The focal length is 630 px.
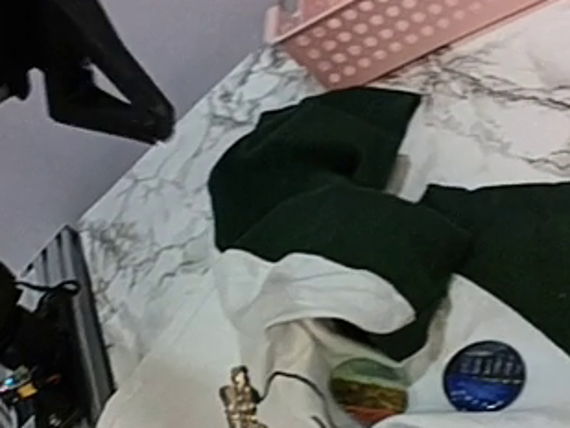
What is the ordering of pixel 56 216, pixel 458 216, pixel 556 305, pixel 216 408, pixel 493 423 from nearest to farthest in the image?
pixel 493 423 → pixel 556 305 → pixel 458 216 → pixel 216 408 → pixel 56 216

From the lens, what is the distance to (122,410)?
0.463 metres

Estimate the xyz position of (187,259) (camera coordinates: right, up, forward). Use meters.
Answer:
(-0.085, -0.039, 0.541)

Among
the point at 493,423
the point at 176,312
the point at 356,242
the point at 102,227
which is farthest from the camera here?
the point at 102,227

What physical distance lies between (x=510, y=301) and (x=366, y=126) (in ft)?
0.576

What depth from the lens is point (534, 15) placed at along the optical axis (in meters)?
0.456

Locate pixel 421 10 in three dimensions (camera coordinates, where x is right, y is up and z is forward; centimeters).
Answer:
(10.6, 16.0, 46.9)

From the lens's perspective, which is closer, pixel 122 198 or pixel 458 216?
pixel 458 216

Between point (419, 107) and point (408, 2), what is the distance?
0.083 metres

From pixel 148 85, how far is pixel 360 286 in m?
0.148

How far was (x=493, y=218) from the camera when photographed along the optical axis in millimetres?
364

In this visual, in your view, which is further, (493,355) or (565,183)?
(565,183)

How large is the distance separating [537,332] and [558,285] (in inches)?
1.13

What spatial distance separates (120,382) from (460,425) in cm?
31.1

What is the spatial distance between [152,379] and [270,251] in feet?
0.506

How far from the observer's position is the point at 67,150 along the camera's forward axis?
72.7 centimetres

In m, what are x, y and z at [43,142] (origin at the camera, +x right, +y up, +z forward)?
(-0.288, 0.086, 0.712)

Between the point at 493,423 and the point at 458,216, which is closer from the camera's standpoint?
the point at 493,423

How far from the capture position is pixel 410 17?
476 millimetres

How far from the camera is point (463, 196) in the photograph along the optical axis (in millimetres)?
384

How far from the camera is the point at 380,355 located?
0.339 m

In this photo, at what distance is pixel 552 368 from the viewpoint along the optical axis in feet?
0.941

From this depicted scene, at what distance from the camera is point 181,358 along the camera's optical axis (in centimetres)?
46.2
